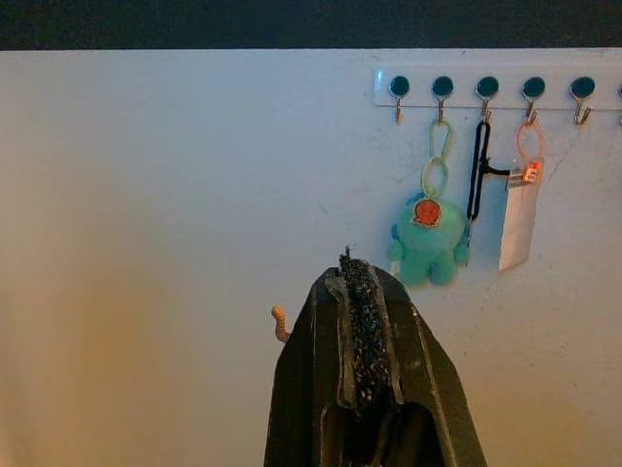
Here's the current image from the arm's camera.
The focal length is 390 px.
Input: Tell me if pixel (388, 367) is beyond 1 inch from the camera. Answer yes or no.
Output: Yes
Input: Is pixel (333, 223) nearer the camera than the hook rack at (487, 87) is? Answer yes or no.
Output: No
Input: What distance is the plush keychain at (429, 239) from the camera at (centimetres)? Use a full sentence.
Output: Along the camera's viewing axis, the plush keychain at (429, 239) is 33.8 centimetres out.
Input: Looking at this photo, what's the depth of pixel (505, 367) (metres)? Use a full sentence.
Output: In this image, the depth of pixel (505, 367) is roughly 0.366 metres.
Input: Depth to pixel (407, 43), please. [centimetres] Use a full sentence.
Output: Relative to the camera, pixel (407, 43) sits at a depth of 32.9 centimetres.
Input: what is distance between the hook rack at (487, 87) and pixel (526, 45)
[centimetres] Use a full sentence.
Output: Between the hook rack at (487, 87) and pixel (526, 45), the distance is 4.1 centimetres.
